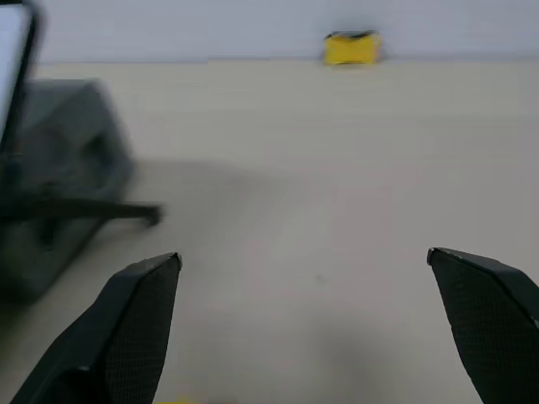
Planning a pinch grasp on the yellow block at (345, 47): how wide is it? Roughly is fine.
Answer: 0.03m
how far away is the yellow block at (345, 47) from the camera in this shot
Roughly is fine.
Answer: 0.46m
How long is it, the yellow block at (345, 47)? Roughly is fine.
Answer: 0.07m
